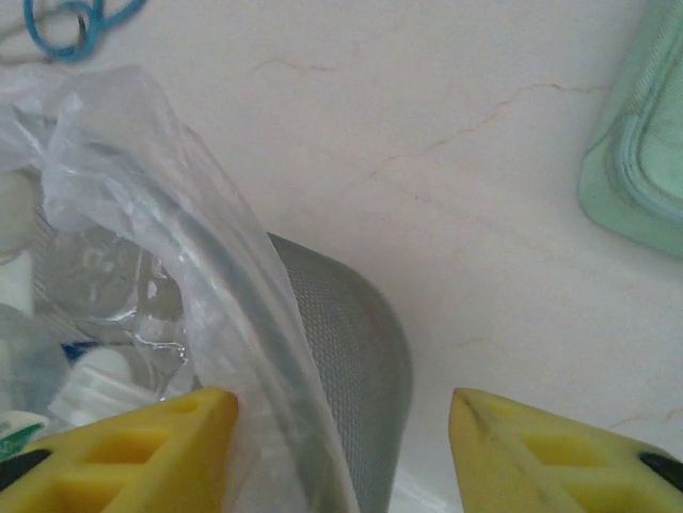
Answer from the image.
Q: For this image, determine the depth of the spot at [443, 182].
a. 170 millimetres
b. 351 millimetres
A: b
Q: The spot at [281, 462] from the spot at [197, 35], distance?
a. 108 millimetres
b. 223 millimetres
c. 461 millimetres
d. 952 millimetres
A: c
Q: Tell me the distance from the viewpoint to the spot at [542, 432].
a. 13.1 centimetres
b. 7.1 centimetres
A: b
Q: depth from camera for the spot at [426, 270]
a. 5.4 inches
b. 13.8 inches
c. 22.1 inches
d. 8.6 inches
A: b
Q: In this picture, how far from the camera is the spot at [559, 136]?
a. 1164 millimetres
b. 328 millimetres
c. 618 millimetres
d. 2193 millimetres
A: b
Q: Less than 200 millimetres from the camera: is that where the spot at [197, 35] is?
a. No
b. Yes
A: a
